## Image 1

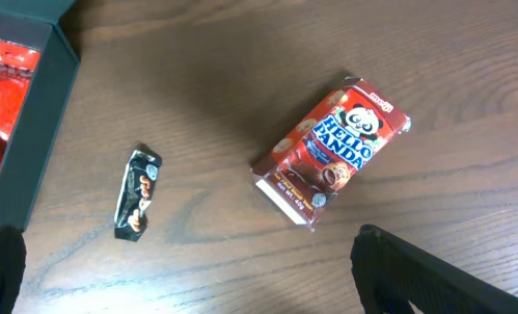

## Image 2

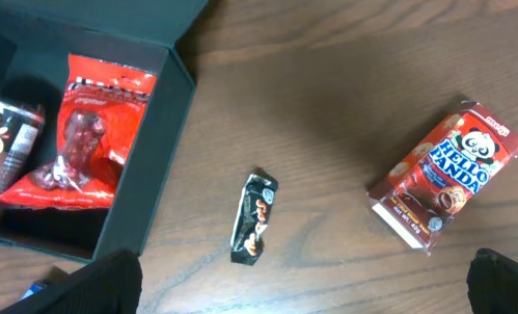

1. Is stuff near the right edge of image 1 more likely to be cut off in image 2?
yes
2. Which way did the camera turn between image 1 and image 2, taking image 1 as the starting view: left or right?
left
